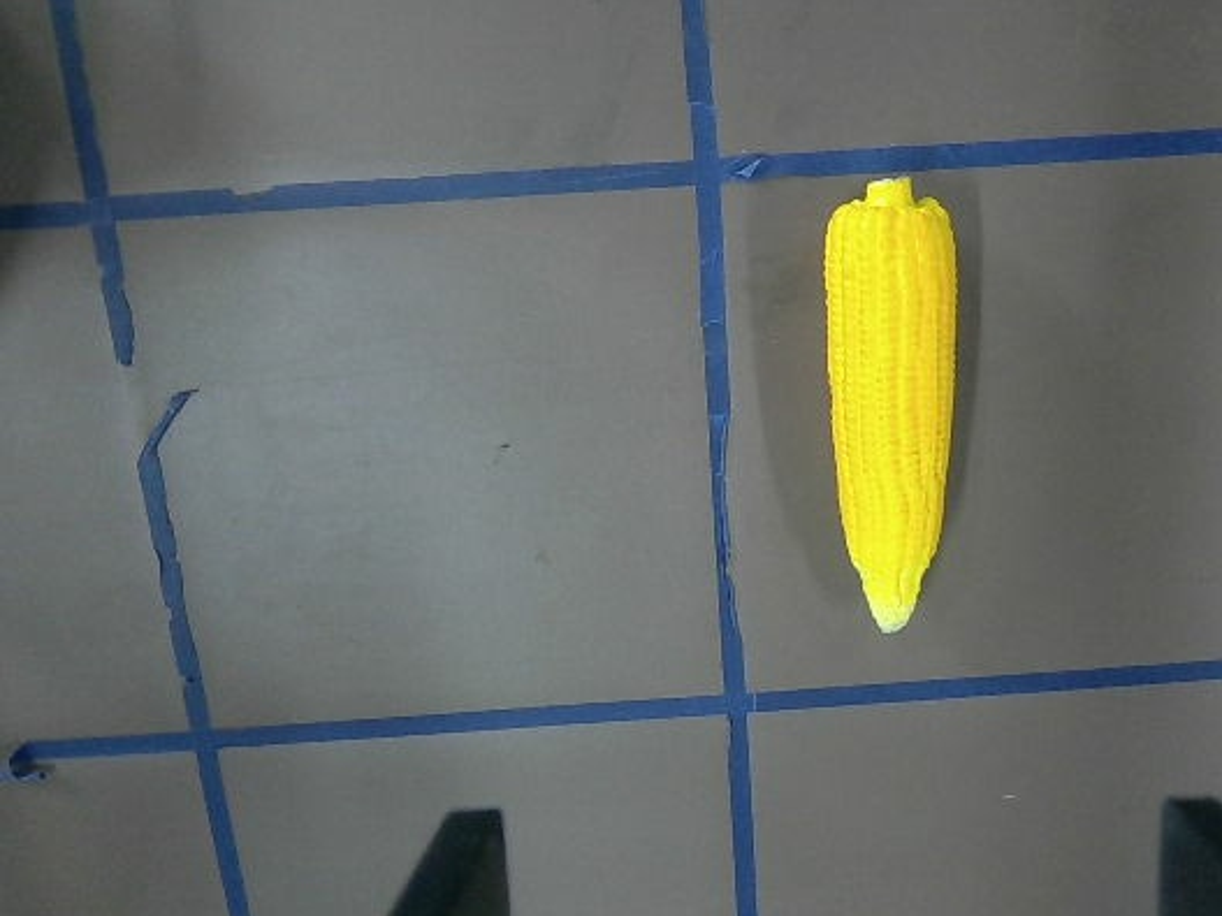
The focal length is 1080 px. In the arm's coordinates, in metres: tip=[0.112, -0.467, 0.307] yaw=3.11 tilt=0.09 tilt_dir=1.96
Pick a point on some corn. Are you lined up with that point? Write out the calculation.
Corn: at (889, 242)
Where the gripper would land: (752, 443)
Error right in the image ≈ 0.050 m
Error up in the image ≈ 0.084 m
Image right, in the arm's axes = (cos(yaw), sin(yaw)) = (cos(3.11), sin(3.11)) = (-1.000, 0.032)
Image up, in the arm's axes = (-sin(yaw), cos(yaw)) = (-0.032, -1.000)
Move = error right × image right + error up × image up = 0.050 × (-1.000, 0.032) + 0.084 × (-0.032, -1.000) = (-0.053, -0.082) m
Target = tip + move = (0.112, -0.467) + (-0.053, -0.082) = (0.059, -0.549) m
Length of the move = √((-0.053)² + (-0.082)²) = 0.098 m
Lined up (within 0.02 m)? 0.098 ≥ 0.02, so no
